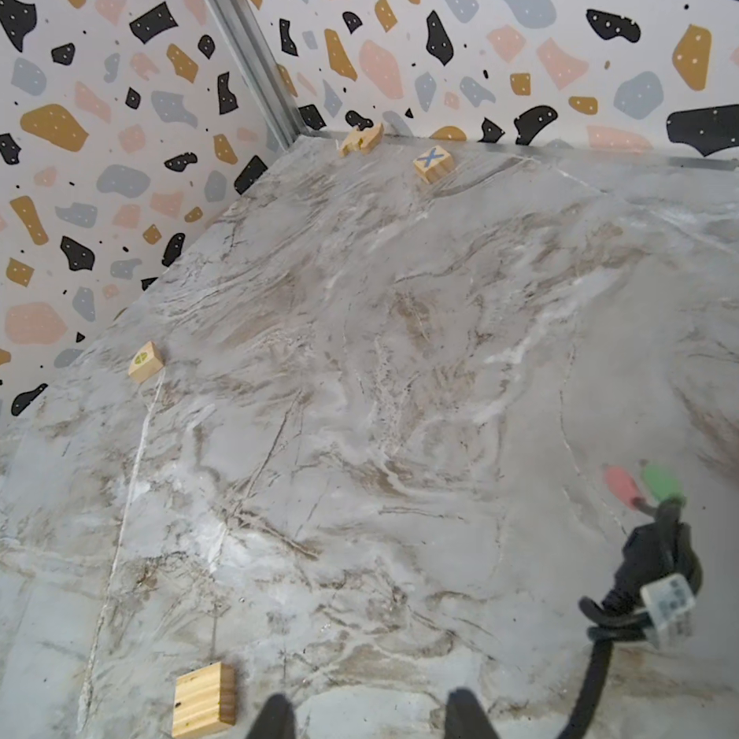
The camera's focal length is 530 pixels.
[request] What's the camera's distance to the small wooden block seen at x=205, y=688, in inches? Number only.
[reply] 11.5
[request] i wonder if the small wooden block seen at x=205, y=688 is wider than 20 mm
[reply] yes
